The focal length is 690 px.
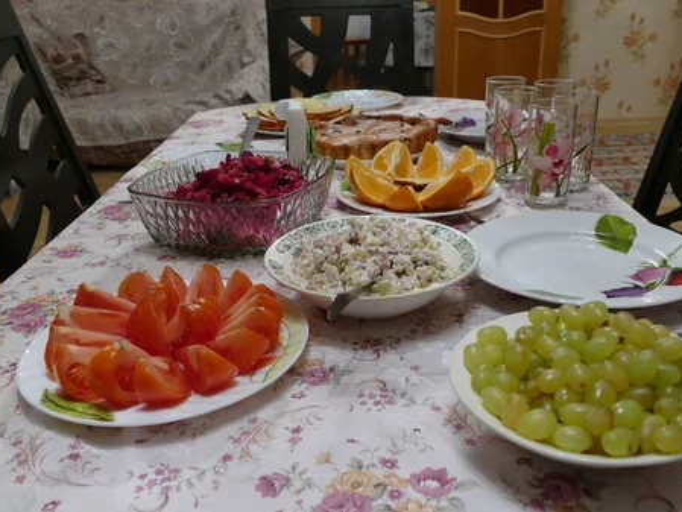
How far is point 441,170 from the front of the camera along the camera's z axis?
1.16 metres

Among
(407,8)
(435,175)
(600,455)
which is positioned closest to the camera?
(600,455)

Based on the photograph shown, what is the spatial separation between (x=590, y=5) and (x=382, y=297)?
13.4 feet

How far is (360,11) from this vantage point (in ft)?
6.45

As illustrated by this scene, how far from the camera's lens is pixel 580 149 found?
1122 mm

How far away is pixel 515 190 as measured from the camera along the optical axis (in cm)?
116

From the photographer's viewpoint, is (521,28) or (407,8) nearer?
(407,8)

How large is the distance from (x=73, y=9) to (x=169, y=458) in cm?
413

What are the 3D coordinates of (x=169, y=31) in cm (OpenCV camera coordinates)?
(-102, -133, 411)

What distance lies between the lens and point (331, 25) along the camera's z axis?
1957mm

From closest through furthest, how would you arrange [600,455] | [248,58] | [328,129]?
[600,455]
[328,129]
[248,58]

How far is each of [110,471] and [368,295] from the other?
0.29 metres

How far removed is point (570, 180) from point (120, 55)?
363cm

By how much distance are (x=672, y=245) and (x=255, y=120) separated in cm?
75

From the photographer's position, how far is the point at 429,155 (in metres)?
1.18

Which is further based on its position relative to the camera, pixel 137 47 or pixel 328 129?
pixel 137 47

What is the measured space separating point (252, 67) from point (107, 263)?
3.18 meters

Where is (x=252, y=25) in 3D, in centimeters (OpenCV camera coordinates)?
(-51, -134, 400)

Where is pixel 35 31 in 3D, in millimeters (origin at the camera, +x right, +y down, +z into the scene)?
(-1794, -1323, 4104)

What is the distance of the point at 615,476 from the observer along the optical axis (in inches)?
19.3

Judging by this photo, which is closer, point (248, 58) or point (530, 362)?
point (530, 362)

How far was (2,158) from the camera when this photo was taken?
1.25 metres

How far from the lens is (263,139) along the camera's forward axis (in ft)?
4.94
